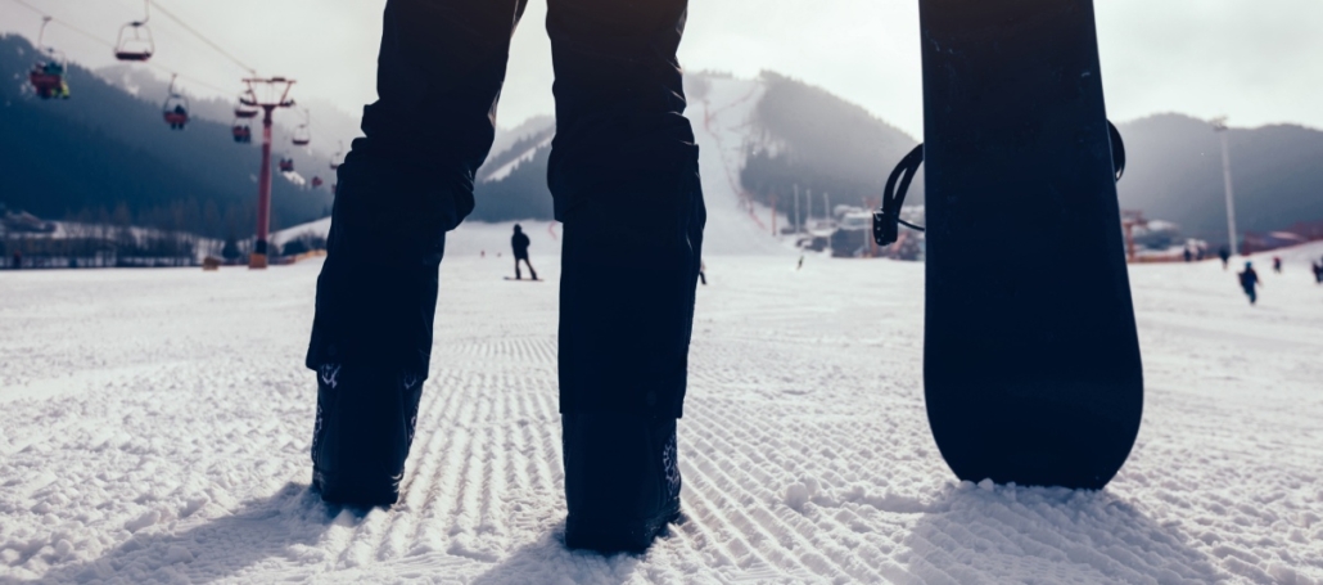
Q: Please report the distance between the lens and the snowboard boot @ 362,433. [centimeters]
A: It's about 98.4 centimeters away.
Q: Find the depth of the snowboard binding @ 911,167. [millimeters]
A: Close to 1109 millimeters.
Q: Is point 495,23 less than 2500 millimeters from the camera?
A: yes
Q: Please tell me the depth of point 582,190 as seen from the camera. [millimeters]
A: About 968 millimeters from the camera.
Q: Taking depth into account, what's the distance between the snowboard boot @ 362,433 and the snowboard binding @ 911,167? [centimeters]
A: Roughly 77.2 centimeters in a straight line.
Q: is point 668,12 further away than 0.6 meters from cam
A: yes
